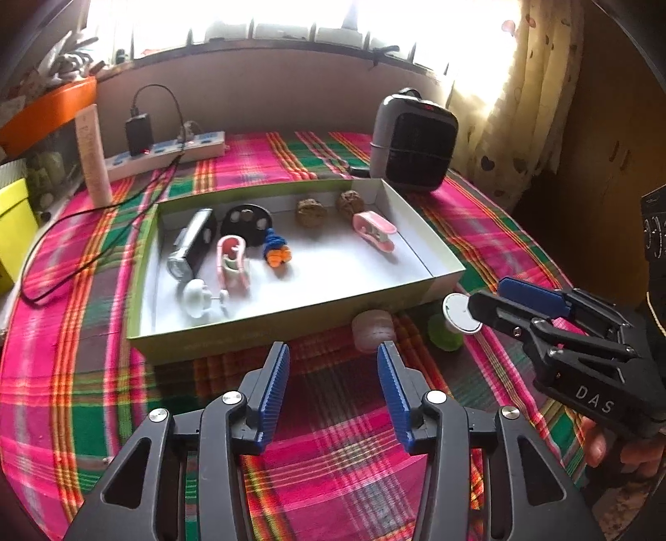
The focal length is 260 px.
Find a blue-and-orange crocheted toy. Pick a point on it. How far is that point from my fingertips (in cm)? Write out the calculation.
Where the fingertips would meet: at (332, 349), depth ≈ 13.1 cm
Blue-and-orange crocheted toy: at (276, 250), depth ≈ 19.7 cm
Ahead = object depth - fingertip depth = 19.7 - 13.1 = 6.6 cm
Right of the fingertips ≈ -4.4 cm
Down from the fingertips ≈ -6.0 cm
Distance = sqrt(ahead^2 + right^2 + down^2) = sqrt(6.6^2 + (-4.4)^2 + (-6.0)^2) = 9.9 cm
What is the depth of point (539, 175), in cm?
69.6
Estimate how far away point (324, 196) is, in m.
0.258
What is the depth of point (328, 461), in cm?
11.7
